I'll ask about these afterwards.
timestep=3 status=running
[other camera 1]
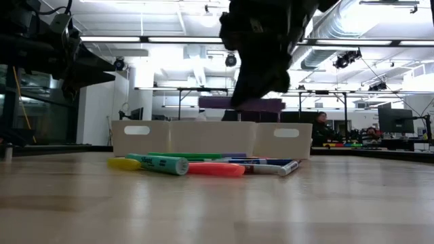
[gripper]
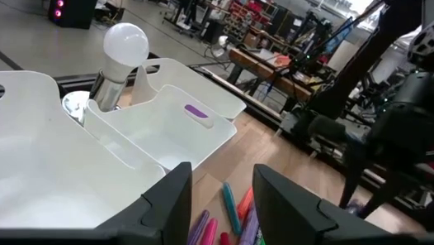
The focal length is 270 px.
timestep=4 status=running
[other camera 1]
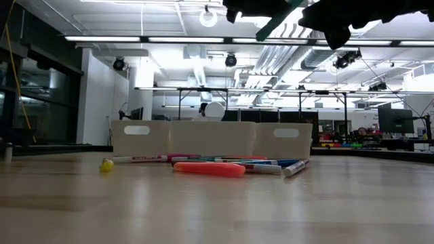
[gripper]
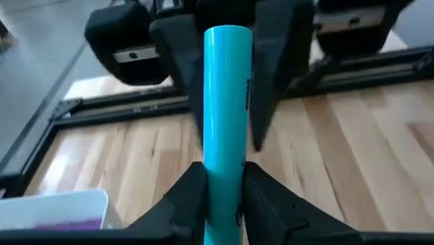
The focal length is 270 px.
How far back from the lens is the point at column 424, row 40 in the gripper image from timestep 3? 34.3 cm from the camera.
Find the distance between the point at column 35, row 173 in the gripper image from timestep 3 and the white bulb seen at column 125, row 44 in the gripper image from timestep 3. Best guess: 17.8 cm.
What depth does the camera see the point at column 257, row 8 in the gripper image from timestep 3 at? Its depth is about 373.9 cm.
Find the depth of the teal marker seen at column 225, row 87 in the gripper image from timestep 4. Around 8.9 cm.
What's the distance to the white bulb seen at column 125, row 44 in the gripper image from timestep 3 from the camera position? Around 32.6 cm.
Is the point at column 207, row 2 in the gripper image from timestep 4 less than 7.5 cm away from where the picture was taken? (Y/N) N
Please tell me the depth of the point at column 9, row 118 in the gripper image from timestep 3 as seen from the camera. The point at column 9, row 118 in the gripper image from timestep 3 sits about 27.9 cm away.
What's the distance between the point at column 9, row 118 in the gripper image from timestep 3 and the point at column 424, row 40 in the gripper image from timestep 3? About 49.6 cm, straight-line.
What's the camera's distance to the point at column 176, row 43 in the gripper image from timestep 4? The point at column 176, row 43 in the gripper image from timestep 4 sits about 15.1 cm away.
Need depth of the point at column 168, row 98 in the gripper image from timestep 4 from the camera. Maybe 53.8 cm.
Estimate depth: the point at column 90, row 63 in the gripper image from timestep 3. Its depth is about 251.3 cm.
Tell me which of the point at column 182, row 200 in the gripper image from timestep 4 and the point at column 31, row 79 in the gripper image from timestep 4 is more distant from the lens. The point at column 31, row 79 in the gripper image from timestep 4 is deeper.
